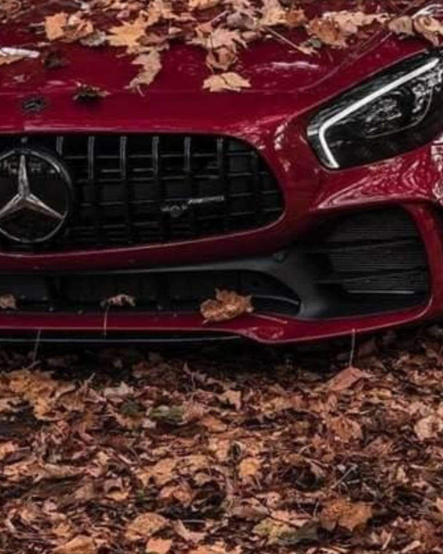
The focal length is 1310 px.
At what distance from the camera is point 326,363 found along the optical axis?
4.07 metres

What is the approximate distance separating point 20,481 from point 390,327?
45.0 inches

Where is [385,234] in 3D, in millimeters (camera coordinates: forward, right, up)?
(3712, 464, 122)

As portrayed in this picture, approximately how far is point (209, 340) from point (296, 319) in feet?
0.85

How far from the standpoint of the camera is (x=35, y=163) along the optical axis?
3.69 metres

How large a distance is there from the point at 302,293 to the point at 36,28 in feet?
4.53

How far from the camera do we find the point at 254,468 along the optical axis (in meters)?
3.35

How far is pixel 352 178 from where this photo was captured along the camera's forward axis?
365 cm

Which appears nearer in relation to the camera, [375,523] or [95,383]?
[375,523]

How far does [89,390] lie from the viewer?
389 centimetres

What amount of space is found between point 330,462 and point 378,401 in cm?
46

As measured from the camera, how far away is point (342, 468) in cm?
333

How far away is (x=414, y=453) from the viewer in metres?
3.44

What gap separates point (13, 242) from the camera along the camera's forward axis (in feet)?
12.4

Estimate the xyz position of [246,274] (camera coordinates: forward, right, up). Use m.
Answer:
(3.78, 0.07, 0.01)

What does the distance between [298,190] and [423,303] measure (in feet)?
1.65

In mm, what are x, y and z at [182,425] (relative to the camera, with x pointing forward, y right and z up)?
(3660, -110, -413)

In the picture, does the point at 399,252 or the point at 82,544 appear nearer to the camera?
the point at 82,544

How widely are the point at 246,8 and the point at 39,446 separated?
5.53ft

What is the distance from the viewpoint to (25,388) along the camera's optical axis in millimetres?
3921

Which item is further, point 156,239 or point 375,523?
point 156,239
